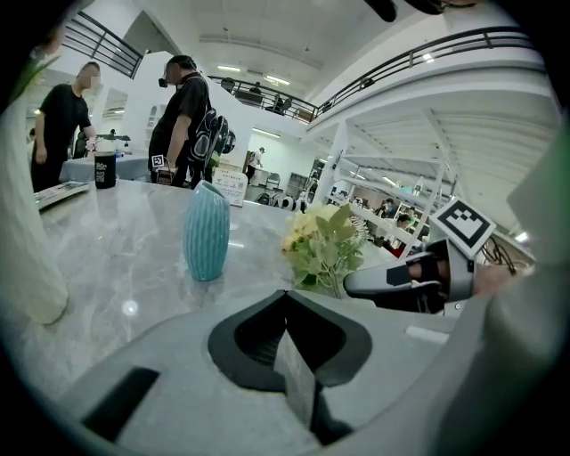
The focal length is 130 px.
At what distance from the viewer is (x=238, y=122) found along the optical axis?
2.731 metres

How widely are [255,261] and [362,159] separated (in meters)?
2.567

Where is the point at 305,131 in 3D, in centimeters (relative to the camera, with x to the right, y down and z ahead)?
(71.3, -340.6, 434.5)

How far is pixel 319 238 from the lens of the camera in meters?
0.223

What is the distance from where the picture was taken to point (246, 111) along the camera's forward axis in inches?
107.65

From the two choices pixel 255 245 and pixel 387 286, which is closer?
pixel 387 286

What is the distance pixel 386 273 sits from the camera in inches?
4.59

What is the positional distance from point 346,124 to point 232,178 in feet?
9.920

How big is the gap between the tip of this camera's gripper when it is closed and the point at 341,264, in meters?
0.128

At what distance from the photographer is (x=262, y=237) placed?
1.056 feet

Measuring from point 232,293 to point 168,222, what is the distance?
22.5cm

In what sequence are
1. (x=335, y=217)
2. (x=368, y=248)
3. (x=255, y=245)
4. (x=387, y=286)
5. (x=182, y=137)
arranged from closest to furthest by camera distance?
(x=387, y=286)
(x=335, y=217)
(x=255, y=245)
(x=368, y=248)
(x=182, y=137)

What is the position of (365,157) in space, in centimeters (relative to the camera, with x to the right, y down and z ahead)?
(125.6, -105.2, 180.7)

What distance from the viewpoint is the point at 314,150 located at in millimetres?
5282

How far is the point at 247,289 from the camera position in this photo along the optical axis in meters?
0.174

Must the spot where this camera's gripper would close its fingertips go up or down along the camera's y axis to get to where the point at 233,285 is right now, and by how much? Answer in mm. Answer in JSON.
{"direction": "down", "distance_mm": 33}

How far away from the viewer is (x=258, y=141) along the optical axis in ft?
15.989

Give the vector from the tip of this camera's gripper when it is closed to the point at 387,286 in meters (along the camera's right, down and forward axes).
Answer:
(0.096, 0.010, 0.000)

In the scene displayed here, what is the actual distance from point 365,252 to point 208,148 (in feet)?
3.557

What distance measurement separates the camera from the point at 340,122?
91.96 inches

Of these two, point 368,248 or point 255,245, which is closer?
point 255,245

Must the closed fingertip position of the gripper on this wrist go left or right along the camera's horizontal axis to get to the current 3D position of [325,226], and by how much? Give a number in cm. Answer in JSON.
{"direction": "right", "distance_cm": 5.6}

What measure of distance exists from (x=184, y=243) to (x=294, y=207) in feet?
9.480

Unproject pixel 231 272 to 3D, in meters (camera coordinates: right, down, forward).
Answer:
(-0.084, 0.074, 0.193)

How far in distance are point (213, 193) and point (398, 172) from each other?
2664 millimetres

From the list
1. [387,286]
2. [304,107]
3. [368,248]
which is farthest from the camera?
[304,107]

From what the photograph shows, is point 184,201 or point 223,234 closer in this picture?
point 223,234
